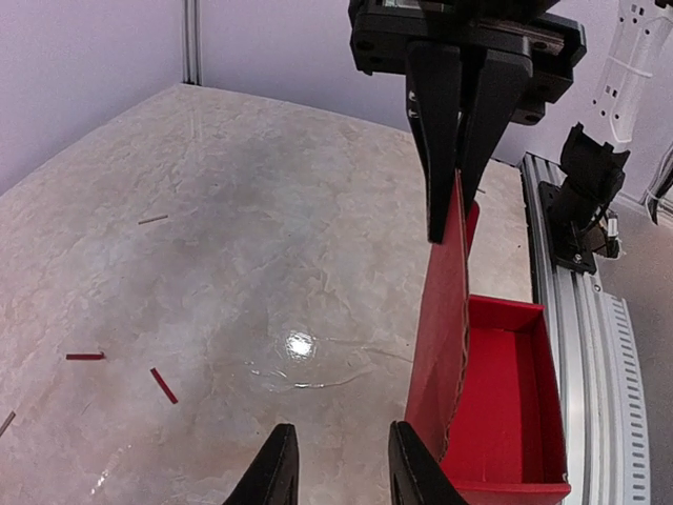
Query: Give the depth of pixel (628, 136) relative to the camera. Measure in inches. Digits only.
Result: 13
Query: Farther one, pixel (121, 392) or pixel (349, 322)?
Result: pixel (349, 322)
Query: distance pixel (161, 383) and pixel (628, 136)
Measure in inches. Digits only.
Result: 21
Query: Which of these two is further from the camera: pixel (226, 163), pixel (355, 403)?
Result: pixel (226, 163)
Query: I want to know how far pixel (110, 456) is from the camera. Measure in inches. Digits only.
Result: 8
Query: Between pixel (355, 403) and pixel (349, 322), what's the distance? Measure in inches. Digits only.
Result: 3
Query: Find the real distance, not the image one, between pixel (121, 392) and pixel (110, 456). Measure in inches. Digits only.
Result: 2
